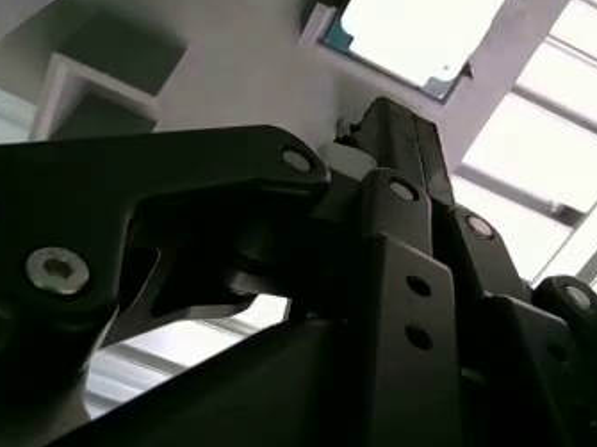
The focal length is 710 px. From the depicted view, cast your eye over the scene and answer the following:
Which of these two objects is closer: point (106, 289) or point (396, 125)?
point (106, 289)

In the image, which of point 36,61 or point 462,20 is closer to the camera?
point 462,20

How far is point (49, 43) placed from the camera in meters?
0.252

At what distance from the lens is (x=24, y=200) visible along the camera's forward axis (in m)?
0.085

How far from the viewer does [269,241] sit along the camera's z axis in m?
0.113

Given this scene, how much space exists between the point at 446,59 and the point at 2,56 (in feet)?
0.516

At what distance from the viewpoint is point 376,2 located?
216 millimetres

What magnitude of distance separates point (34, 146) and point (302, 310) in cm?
4.7

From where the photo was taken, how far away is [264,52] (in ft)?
0.804

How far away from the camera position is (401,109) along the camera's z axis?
16.6 centimetres

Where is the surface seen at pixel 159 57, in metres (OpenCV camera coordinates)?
(-0.046, -0.056, 0.237)

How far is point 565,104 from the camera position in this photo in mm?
252

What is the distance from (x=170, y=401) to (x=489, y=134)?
0.698 ft

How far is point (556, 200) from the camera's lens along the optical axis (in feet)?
0.907

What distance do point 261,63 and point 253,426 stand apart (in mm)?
191

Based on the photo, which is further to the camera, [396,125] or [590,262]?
[590,262]

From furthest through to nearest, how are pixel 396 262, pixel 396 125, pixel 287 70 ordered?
pixel 287 70
pixel 396 125
pixel 396 262

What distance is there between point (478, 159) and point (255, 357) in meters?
0.203

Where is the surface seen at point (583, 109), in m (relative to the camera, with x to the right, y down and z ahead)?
(0.105, -0.042, 0.253)

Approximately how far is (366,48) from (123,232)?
157 millimetres

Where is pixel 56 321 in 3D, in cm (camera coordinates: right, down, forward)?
(-2.4, 1.0, 7.3)

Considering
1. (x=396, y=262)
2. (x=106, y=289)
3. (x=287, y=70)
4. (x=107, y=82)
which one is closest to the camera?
(x=106, y=289)

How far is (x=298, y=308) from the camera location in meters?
0.114
